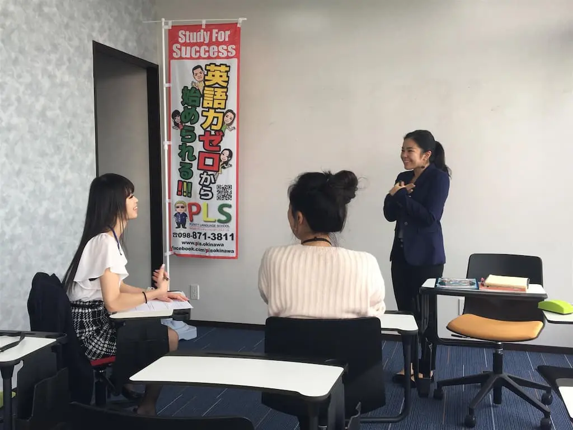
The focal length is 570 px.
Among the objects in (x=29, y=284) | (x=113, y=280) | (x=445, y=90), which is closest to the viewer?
(x=113, y=280)

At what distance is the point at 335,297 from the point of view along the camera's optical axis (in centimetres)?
191

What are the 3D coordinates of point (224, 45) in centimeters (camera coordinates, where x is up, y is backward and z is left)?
(128, -429, 47)

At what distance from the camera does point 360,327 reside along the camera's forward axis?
185 centimetres

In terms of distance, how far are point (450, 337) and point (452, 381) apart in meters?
1.27

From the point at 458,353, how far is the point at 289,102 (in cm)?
231

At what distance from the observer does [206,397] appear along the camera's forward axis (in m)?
3.28

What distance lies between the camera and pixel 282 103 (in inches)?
180

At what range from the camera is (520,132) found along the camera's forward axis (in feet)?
13.3

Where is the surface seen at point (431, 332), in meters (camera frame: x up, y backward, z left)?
(-0.67, -3.22, -0.83)

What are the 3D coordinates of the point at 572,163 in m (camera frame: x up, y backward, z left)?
(0.36, -3.97, -2.01)

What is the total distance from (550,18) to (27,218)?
3.72 metres

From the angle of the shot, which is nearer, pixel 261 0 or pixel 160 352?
pixel 160 352

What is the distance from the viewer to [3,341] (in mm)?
2066

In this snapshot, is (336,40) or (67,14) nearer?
(67,14)

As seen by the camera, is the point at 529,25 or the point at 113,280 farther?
the point at 529,25

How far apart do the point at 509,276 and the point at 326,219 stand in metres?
1.81

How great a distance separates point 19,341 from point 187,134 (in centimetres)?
270

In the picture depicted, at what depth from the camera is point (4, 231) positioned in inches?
126

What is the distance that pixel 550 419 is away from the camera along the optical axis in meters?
2.94

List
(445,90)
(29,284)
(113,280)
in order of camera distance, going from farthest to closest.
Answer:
(445,90), (29,284), (113,280)

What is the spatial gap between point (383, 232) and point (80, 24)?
2645 mm

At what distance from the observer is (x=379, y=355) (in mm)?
1903
